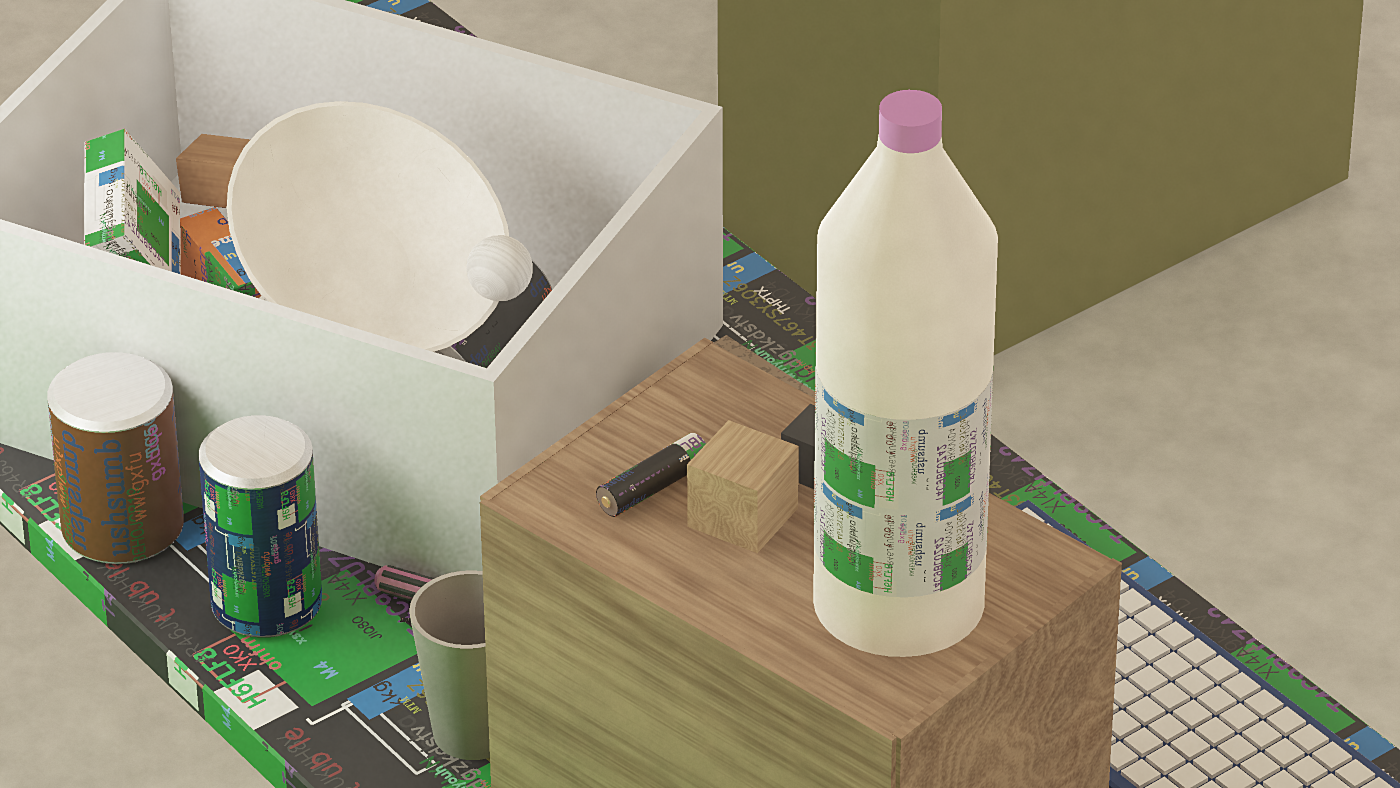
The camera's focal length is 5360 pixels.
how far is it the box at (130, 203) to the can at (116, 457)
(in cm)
around 20 centimetres
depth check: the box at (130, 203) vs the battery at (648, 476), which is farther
the box
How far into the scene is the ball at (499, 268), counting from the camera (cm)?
around 320 centimetres
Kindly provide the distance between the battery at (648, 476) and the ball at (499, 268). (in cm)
around 42 centimetres
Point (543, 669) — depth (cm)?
around 285 centimetres
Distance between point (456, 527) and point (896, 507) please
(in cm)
around 56 centimetres
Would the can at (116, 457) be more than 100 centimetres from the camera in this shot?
yes
